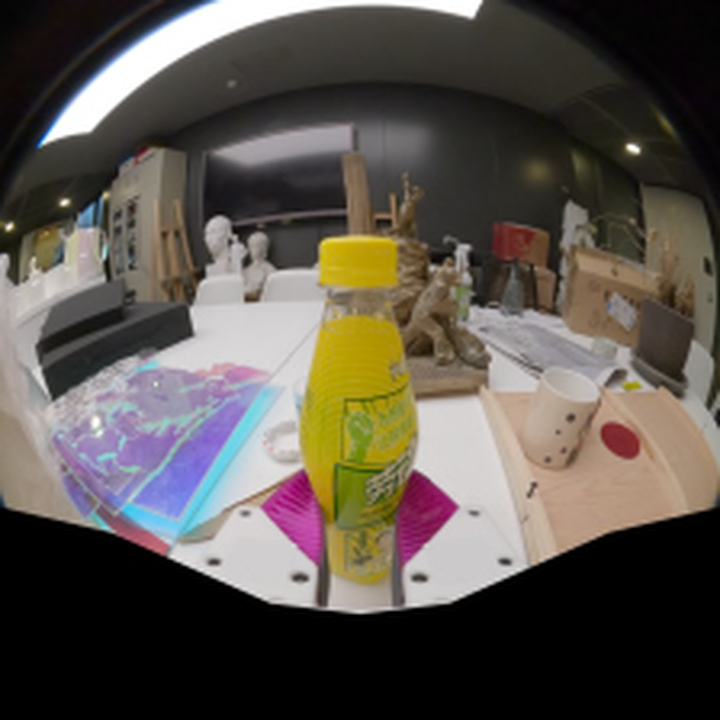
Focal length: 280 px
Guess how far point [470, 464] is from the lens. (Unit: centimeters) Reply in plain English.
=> From where the picture was taken, point [470, 464] is about 28 centimetres away.
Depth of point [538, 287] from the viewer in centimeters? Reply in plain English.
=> Relative to the camera, point [538, 287] sits at a depth of 168 centimetres.
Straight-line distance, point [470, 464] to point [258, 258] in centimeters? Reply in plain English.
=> The distance from point [470, 464] to point [258, 258] is 235 centimetres.
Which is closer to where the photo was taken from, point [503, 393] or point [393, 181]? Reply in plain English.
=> Between point [503, 393] and point [393, 181], the lens is nearest to point [503, 393].
